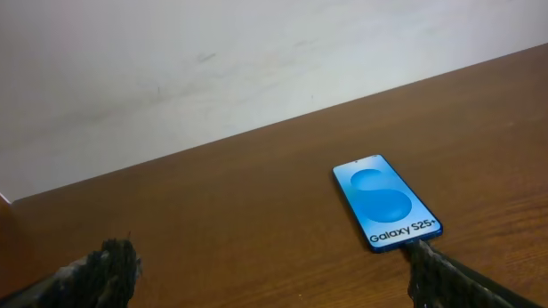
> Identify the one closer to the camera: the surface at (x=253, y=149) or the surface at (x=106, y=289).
the surface at (x=106, y=289)
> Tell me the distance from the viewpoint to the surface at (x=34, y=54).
0.523 metres
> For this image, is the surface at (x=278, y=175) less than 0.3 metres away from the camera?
no
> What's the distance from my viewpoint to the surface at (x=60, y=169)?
0.627 metres
